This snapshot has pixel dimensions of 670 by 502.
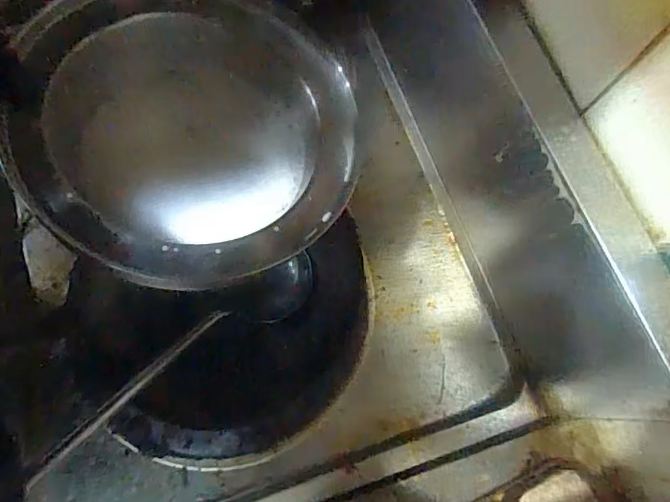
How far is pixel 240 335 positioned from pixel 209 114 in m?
0.278

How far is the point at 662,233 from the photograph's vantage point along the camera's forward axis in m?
0.508

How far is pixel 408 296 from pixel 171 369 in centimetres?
35.1

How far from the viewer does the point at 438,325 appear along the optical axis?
0.752 m

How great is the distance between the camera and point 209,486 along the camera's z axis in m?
0.657

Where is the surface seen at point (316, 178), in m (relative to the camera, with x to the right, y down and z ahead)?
(-0.018, -0.067, 0.456)

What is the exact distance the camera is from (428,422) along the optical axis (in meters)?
0.700

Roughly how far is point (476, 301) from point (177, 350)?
432 millimetres

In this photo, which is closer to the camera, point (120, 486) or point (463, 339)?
point (120, 486)

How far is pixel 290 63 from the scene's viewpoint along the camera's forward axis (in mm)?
517

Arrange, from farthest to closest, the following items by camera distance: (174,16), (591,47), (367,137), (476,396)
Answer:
(367,137) → (476,396) → (591,47) → (174,16)

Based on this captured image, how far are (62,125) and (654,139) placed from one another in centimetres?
56.7

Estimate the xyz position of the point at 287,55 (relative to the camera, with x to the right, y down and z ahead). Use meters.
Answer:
(-0.050, -0.203, 0.513)

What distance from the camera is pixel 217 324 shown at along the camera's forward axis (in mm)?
638

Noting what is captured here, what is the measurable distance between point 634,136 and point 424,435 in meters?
0.430

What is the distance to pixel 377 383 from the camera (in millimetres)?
722

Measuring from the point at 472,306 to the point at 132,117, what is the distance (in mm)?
532

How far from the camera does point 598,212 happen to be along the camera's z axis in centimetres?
54.5

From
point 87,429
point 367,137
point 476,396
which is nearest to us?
point 87,429

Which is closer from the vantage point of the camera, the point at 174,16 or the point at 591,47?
the point at 174,16

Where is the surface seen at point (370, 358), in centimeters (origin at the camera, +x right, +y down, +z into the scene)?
(4.9, 15.3, 73.2)

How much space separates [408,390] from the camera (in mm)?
722

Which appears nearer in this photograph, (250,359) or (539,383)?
(250,359)
